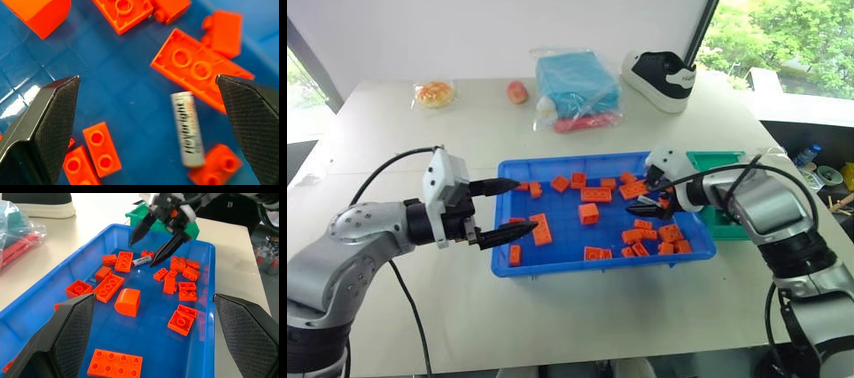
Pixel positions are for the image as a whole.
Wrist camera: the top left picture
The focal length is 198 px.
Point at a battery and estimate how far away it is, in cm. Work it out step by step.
Pixel: (188, 135)
Edge pixels: (181, 92), (195, 167)
Size in pixels = √((195 - 181)² + (167 - 92)²) = 76 px
Actual size ≈ 4.6 cm
Depth = focal length × actual size / size in pixels = 198 × 4.6 / 76 = 12.0 cm
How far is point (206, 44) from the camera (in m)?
0.14
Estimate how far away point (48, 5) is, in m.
0.12
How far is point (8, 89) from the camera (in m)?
0.14
